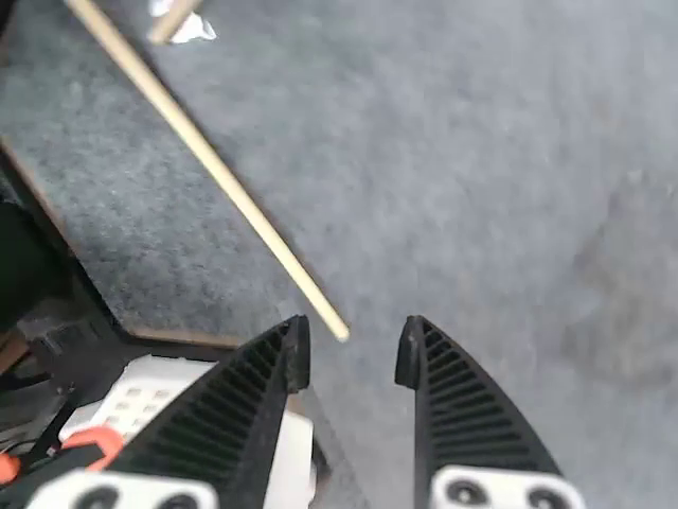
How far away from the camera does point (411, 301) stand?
0.641 feet

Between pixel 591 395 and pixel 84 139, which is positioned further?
pixel 591 395

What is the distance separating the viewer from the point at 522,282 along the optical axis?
0.19m

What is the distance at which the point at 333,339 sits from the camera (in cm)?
20.1

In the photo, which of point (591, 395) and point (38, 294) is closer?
point (38, 294)

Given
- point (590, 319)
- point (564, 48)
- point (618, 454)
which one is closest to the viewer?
point (564, 48)

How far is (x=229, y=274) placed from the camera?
7.42 inches

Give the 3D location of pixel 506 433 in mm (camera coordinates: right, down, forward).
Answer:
(29, 33, 90)

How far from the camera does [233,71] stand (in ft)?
0.53

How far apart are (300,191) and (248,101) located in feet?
0.12

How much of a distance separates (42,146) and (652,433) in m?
0.28

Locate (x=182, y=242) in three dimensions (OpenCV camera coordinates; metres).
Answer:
(-0.064, -0.005, 0.183)

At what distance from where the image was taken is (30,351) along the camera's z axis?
19.5 centimetres

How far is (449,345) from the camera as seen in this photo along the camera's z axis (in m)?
0.12

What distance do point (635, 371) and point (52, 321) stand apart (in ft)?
0.81

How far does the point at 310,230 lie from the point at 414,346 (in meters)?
0.08

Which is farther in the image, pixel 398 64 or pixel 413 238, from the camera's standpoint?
pixel 413 238

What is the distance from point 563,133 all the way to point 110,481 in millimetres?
169

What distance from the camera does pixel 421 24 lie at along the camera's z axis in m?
0.16

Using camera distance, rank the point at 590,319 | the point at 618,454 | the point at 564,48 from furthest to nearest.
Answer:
the point at 618,454
the point at 590,319
the point at 564,48

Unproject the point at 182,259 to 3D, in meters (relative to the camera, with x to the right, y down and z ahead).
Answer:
(-0.065, 0.002, 0.185)

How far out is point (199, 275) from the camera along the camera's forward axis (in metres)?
0.19
